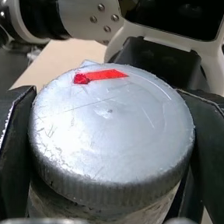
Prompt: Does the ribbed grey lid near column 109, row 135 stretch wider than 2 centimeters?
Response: yes

